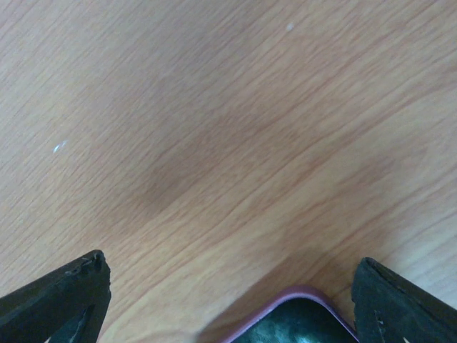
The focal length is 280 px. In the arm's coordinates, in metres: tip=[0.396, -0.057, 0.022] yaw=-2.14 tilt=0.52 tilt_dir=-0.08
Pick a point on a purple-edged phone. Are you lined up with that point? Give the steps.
Purple-edged phone: pixel (300, 316)
Where the gripper would land: (242, 252)
Gap right in the picture ≈ 0.022 m
Gap up in the picture ≈ -0.020 m
Picture right, in the arm's axes = (cos(yaw), sin(yaw)) = (cos(-2.14), sin(-2.14)) = (-0.539, -0.842)
Picture up, in the arm's axes = (-sin(yaw), cos(yaw)) = (0.842, -0.539)
Move = gap right · picture right + gap up · picture up = 0.022 · (-0.539, -0.842) + (-0.020) · (0.842, -0.539) = (-0.029, -0.008) m
Target = tip + move = (0.396, -0.057) + (-0.029, -0.008) = (0.367, -0.065) m
Length of the move = √((-0.029)² + (-0.008)²) = 0.030 m
Lined up (within 0.02 m)? 0.030 ≥ 0.02, so no
